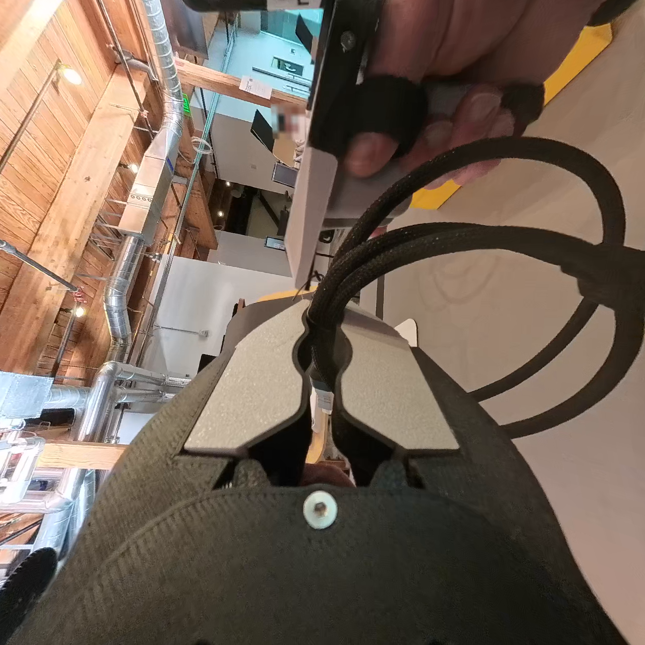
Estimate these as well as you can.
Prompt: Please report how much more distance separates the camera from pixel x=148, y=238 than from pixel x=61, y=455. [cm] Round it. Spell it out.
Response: one hundred thirteen centimetres

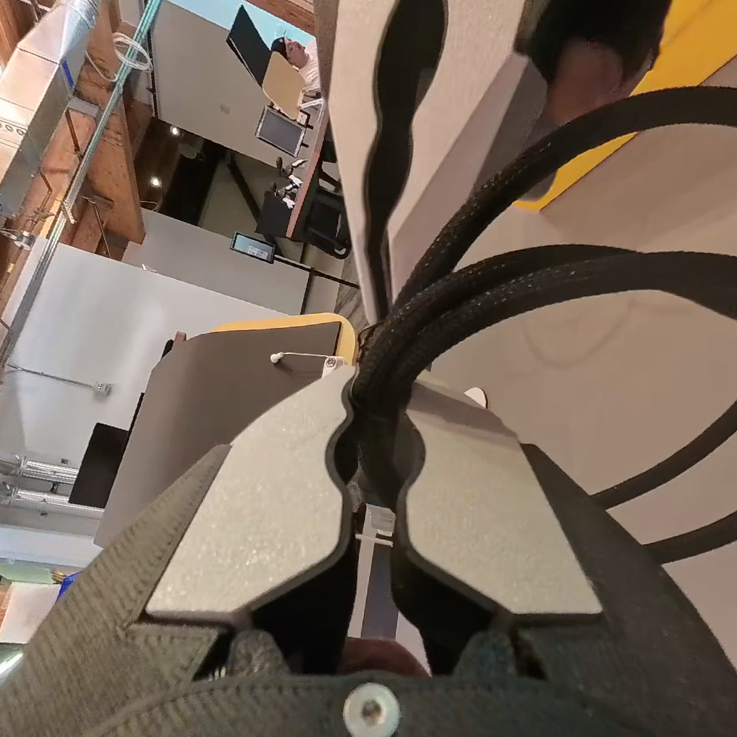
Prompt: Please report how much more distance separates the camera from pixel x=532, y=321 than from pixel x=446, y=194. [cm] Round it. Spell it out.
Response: thirty-five centimetres

